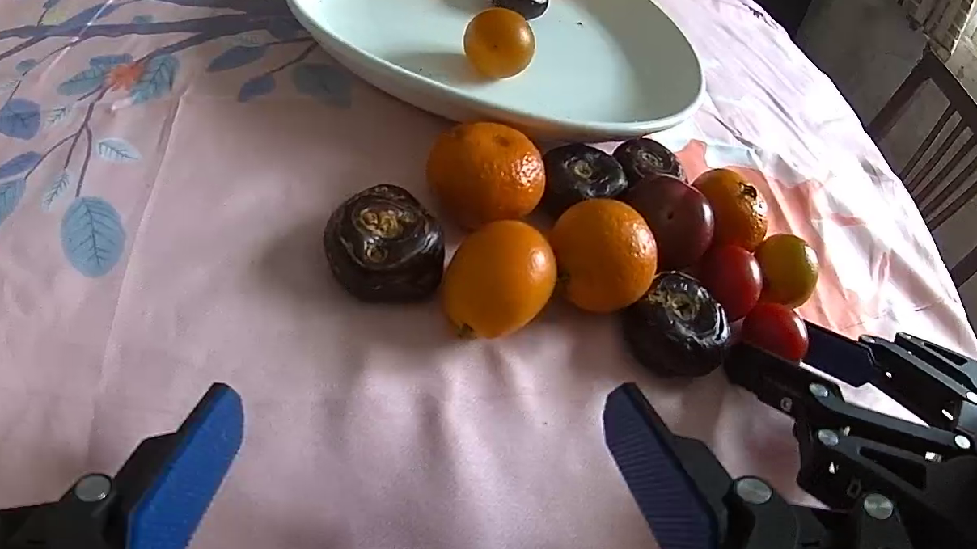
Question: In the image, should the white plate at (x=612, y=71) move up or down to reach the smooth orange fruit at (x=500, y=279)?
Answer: down

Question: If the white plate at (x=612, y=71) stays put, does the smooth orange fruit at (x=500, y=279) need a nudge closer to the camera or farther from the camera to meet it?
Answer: farther

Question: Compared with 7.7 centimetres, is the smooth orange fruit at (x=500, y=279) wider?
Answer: No

